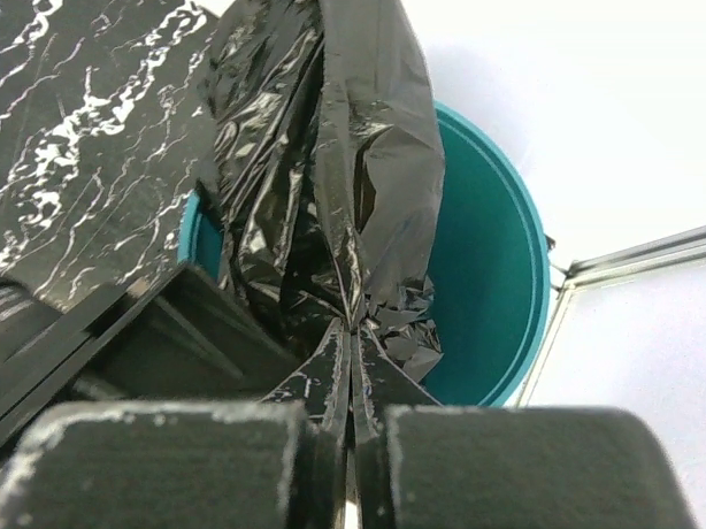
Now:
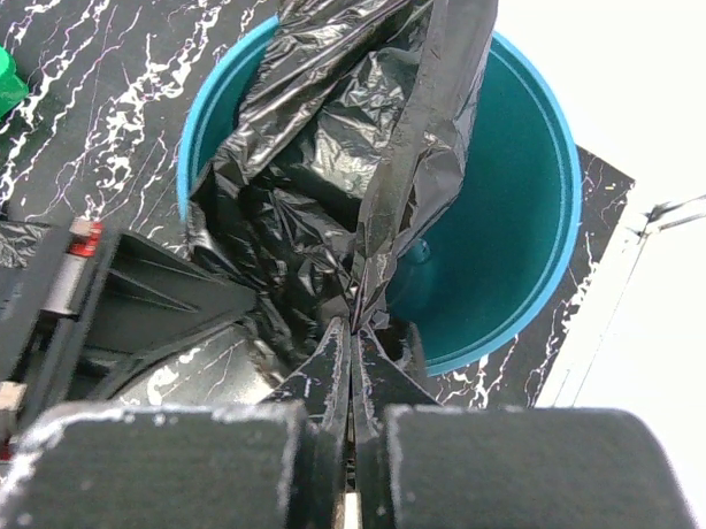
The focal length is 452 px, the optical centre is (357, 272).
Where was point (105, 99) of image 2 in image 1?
[35, 130]
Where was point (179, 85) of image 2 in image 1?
[120, 122]
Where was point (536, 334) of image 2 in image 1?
hidden
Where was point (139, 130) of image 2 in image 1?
[73, 165]
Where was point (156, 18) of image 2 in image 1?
[99, 52]
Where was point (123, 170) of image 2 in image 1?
[51, 206]
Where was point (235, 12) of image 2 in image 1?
[183, 53]
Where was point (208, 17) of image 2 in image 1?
[155, 56]
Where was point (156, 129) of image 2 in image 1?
[92, 165]
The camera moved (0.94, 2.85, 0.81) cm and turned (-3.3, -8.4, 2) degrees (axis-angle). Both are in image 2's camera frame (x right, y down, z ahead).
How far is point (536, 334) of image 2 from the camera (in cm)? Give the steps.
Same point in image 1: hidden, so can't triangulate
Depth ~ 54.9 cm
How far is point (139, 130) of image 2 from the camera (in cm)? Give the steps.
Same point in image 1: (73, 165)
Lens distortion: small
Corrected for the turn = (73, 165) rotated by (3.3, 8.4, -2) degrees = (151, 155)
Shift in y = 155 - 130 = 25 px
Pixels from centre = 155 - 272 = -117 px
Depth = (focal length * move down - pixels from centre * move ahead) / shift = (452 * 2.85 - (-117) * 0.81) / 25 = (1288.2 - (-94.77)) / 25 = 1382.97 / 25 = 55.3 cm
